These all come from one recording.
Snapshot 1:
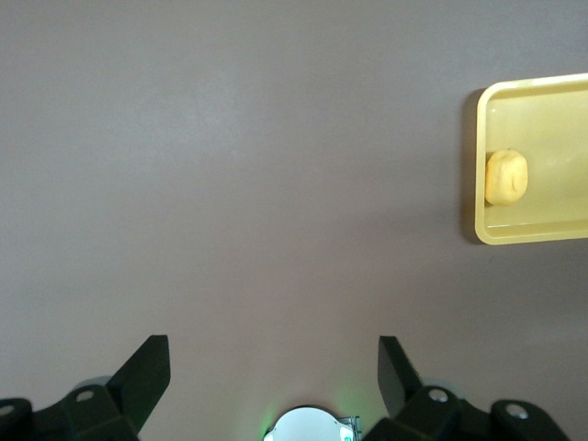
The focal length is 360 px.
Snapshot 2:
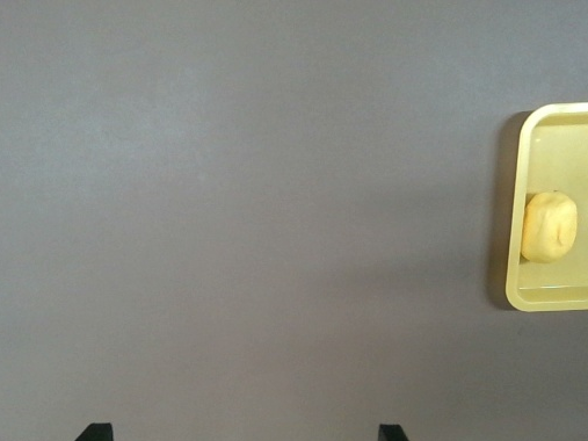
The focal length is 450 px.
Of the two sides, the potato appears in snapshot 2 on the right.
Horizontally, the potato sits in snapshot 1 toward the right.
